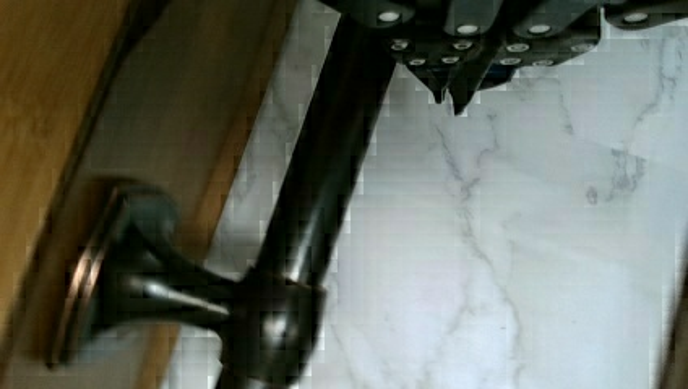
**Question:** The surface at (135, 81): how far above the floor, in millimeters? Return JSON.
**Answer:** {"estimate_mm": 102}

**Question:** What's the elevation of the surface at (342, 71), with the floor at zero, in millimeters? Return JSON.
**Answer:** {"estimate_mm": 78}

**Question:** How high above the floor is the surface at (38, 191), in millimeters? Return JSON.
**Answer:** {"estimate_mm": 118}

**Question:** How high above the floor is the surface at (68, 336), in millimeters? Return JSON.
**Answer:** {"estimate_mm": 94}

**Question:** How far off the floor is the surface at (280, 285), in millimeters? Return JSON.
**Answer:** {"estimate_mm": 80}

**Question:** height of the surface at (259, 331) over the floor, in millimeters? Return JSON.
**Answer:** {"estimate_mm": 81}

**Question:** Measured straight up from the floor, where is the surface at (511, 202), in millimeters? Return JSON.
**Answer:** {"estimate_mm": 0}

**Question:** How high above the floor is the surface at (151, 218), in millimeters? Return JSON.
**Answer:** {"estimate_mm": 79}

